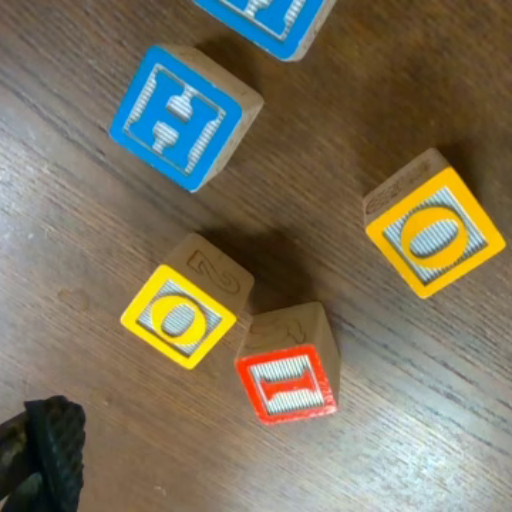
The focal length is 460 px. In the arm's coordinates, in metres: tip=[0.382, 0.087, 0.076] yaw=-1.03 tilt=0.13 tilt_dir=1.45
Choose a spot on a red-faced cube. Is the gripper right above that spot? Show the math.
Red-faced cube: pixel (289, 361)
Going straight down, the gripper lands at: (332, 265)
Error right in the picture ≈ -0.012 m
Error up in the picture ≈ -0.023 m
Picture right, in the arm's axes = (cos(yaw), sin(yaw)) = (cos(-1.03), sin(-1.03)) = (0.515, -0.857)
Picture up, in the arm's axes = (-sin(yaw), cos(yaw)) = (0.857, 0.515)
Move = error right · picture right + error up · picture up = -0.012 · (0.515, -0.857) + (-0.023) · (0.857, 0.515) = (-0.026, -0.002) m
Goal = tip + move = (0.382, 0.087) + (-0.026, -0.002) = (0.356, 0.085) m
Distance to move = √((-0.026)² + (-0.002)²) = 0.026 m
Lined up (within 0.02 m)? 0.026 ≥ 0.02, so no
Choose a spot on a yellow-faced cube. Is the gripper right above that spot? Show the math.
Yellow-faced cube: pixel (431, 229)
Going straight down, the gripper lands at: (332, 265)
Error right in the picture ≈ 0.029 m
Error up in the picture ≈ 0.026 m
Picture right, in the arm's axes = (cos(yaw), sin(yaw)) = (cos(-1.03), sin(-1.03)) = (0.515, -0.857)
Picture up, in the arm's axes = (-sin(yaw), cos(yaw)) = (0.857, 0.515)
Move = error right · picture right + error up · picture up = 0.029 · (0.515, -0.857) + 0.026 · (0.857, 0.515) = (0.037, -0.011) m
Goal = tip + move = (0.382, 0.087) + (0.037, -0.011) = (0.419, 0.076) m
Distance to move = √(0.037² + (-0.011)²) = 0.039 m
Lined up (within 0.02 m)? 0.039 ≥ 0.02, so no
